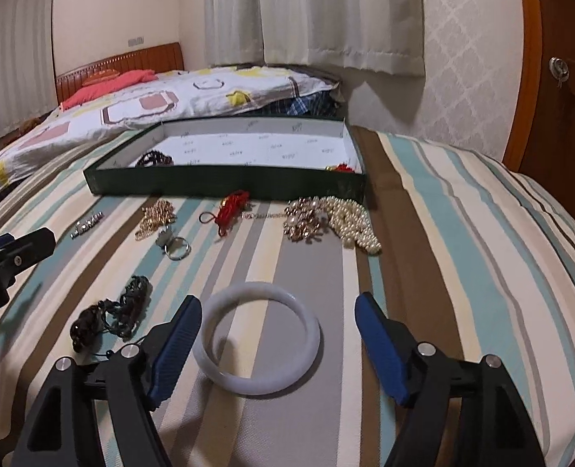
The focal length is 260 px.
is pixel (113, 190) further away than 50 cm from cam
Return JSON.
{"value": false}

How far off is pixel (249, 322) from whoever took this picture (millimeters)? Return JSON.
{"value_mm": 141}

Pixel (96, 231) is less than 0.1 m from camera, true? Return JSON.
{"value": false}

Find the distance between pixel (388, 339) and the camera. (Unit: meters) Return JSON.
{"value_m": 0.081}

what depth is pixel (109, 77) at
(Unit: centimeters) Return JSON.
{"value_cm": 150.7}

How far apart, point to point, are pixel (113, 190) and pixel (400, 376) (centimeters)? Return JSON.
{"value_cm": 32.0}

